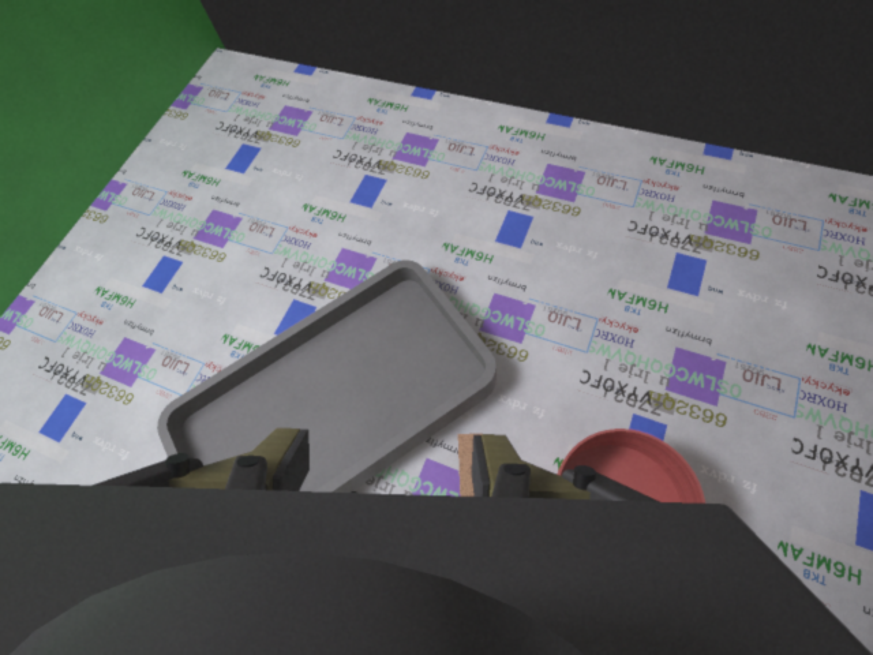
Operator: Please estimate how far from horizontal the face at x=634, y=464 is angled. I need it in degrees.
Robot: 0
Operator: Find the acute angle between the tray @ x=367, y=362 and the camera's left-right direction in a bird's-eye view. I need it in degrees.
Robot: 34
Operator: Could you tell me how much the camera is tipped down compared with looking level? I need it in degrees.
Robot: 64
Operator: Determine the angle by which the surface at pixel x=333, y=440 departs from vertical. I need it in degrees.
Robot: 90
